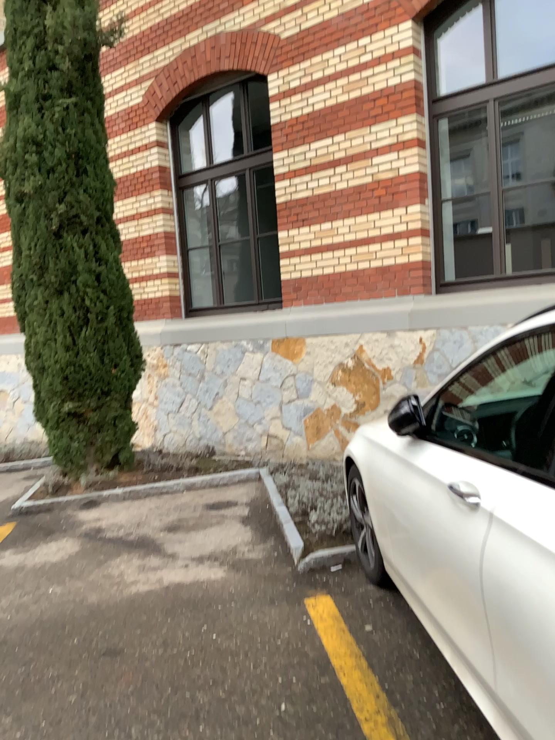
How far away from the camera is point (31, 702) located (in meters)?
2.56

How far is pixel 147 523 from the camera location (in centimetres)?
488

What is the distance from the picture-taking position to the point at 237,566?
3838 mm

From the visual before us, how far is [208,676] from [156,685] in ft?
0.72

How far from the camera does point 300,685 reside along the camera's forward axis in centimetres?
251

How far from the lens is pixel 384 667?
2.56 m

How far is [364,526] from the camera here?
3246mm

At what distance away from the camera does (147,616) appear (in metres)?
3.26

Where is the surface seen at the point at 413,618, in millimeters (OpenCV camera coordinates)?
(643, 1203, 2873)

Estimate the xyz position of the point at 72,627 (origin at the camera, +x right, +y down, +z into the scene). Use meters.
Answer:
(-1.07, 1.39, 3.21)

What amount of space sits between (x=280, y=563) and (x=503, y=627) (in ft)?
7.99

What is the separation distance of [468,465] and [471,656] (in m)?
0.57

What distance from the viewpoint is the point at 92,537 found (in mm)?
4633

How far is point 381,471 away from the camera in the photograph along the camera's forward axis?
2779mm

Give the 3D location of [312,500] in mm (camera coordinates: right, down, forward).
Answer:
(256, 986, 4371)
